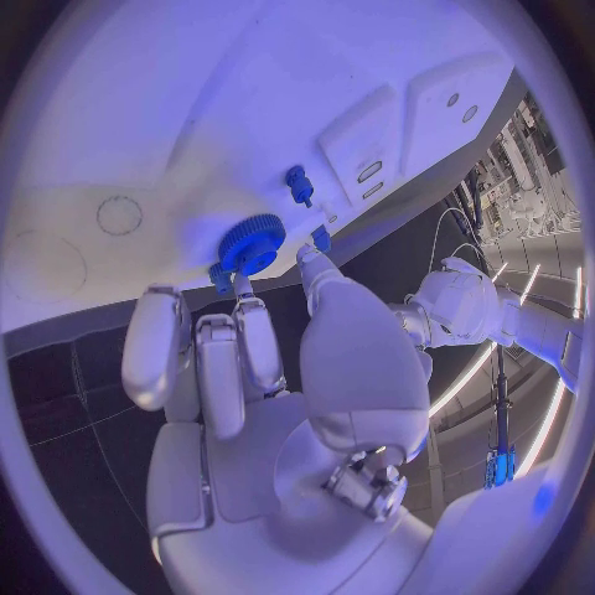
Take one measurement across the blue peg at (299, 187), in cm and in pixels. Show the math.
Actual span: about 1.4 cm
Endpoints: (290, 192), (310, 182)
Span in pixels = sqrt((310 - 290)^2 + (192 - 182)^2) = 22 px
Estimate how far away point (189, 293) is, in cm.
17.0
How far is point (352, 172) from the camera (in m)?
0.114
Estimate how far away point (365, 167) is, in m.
0.114
